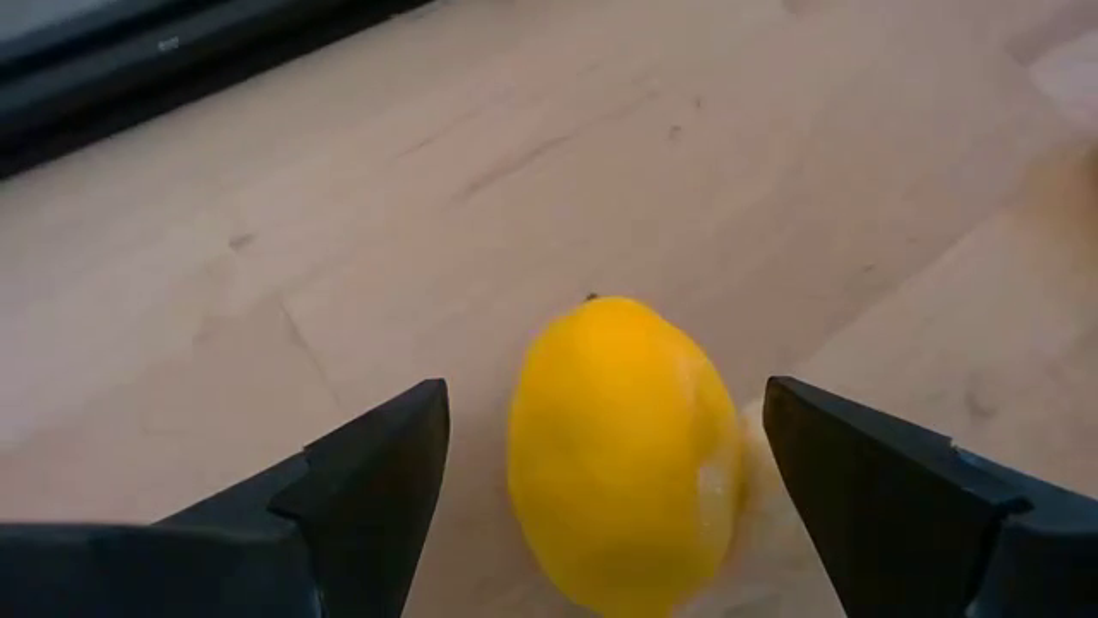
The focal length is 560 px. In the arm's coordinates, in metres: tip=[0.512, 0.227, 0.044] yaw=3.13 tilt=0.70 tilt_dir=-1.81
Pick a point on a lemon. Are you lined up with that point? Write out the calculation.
Lemon: pixel (627, 450)
Spot straight below the gripper: (604, 411)
Gap right in the image ≈ 0.002 m
Gap up in the image ≈ -0.008 m
Image right, in the arm's axes = (cos(yaw), sin(yaw)) = (cos(3.13), sin(3.13)) = (-1.000, 0.012)
Image up, in the arm's axes = (-sin(yaw), cos(yaw)) = (-0.012, -1.000)
Move = gap right × image right + gap up × image up = 0.002 × (-1.000, 0.012) + (-0.008) × (-0.012, -1.000) = (-0.002, 0.008) m
New position = tip + move = (0.512, 0.227) + (-0.002, 0.008) = (0.510, 0.235) m
Distance to move = √((-0.002)² + 0.008²) = 0.008 m
Lined up (within 0.02 m)? 0.008 < 0.02, so yes
